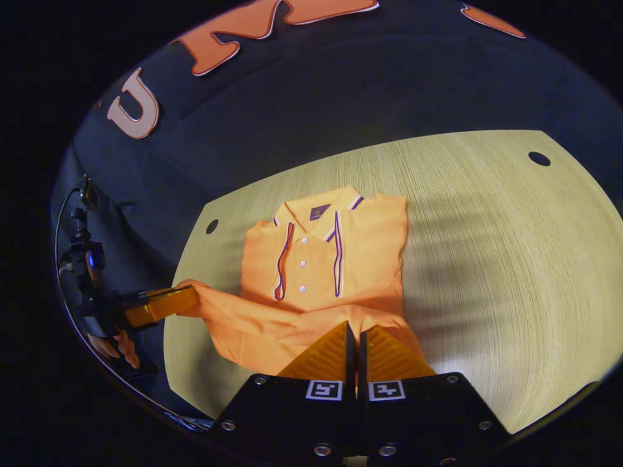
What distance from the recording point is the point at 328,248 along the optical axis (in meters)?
0.315

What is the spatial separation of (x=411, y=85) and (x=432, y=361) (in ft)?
1.614

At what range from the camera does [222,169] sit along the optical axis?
0.559 m

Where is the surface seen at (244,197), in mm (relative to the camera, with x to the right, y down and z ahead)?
(-194, -116, 573)

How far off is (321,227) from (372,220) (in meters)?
0.086

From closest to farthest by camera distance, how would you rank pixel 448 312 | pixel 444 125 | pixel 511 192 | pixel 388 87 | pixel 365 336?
1. pixel 365 336
2. pixel 448 312
3. pixel 511 192
4. pixel 388 87
5. pixel 444 125

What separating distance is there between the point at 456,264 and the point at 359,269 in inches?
4.86

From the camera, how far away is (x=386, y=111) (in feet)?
1.122

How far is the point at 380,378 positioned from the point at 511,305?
19.6cm

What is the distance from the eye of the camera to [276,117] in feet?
1.269

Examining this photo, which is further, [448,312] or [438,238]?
[438,238]

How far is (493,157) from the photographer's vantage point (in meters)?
0.260

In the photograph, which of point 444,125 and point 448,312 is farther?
point 444,125

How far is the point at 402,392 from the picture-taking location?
0.052 metres

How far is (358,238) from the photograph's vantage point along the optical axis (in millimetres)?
291

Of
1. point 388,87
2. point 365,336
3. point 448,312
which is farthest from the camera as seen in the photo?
point 388,87

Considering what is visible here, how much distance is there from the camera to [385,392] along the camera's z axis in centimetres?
5.5

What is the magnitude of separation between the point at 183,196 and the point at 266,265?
1.627ft

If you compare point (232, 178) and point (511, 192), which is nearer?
point (511, 192)

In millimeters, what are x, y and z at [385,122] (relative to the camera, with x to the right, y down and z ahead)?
(146, -275, 369)

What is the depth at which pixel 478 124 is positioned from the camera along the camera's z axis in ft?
0.973

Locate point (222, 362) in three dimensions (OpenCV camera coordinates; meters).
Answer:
(-0.170, 0.246, 0.271)

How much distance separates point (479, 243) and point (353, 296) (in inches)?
7.13
